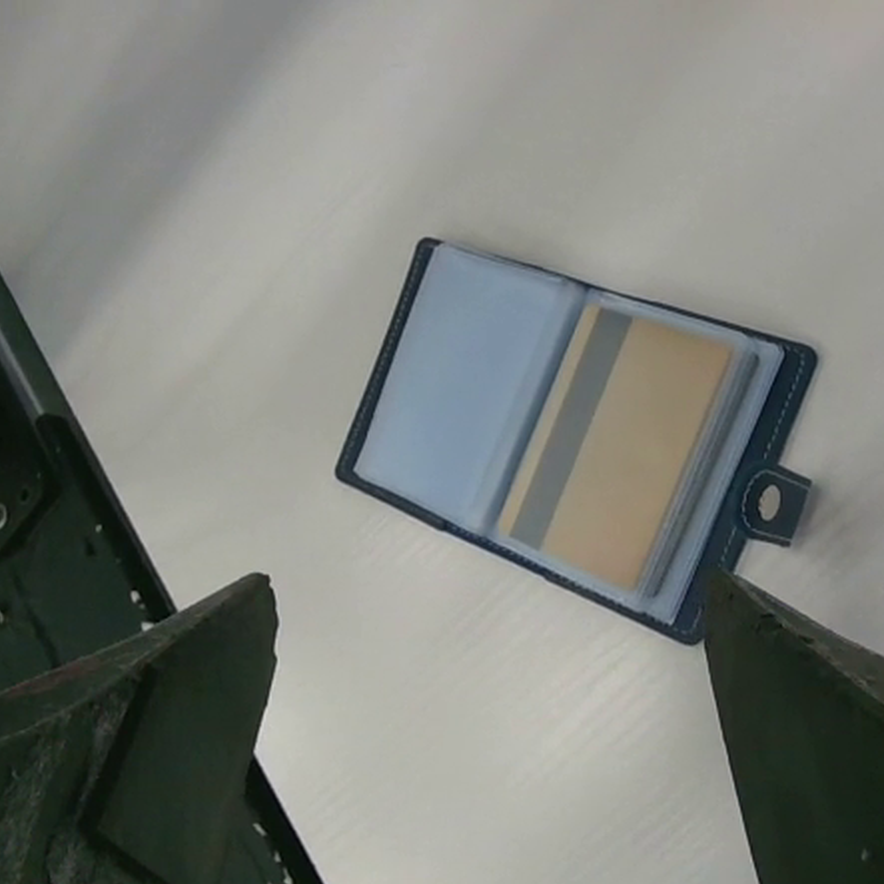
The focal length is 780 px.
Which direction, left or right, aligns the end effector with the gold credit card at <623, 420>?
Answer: The lateral correction needed for the gold credit card at <623, 420> is to the right.
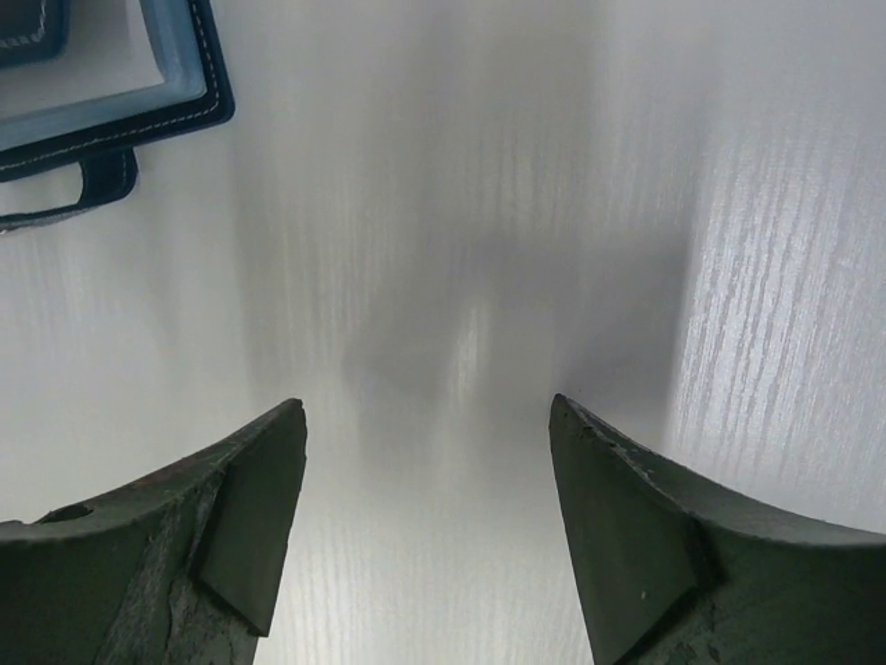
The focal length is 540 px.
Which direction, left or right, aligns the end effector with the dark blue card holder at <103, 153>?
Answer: The lateral correction needed for the dark blue card holder at <103, 153> is to the left.
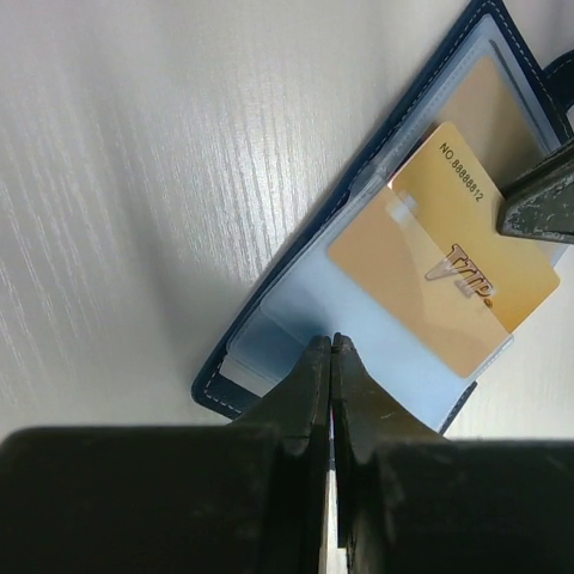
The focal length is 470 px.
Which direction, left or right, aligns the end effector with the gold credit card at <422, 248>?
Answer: The lateral correction needed for the gold credit card at <422, 248> is to the right.
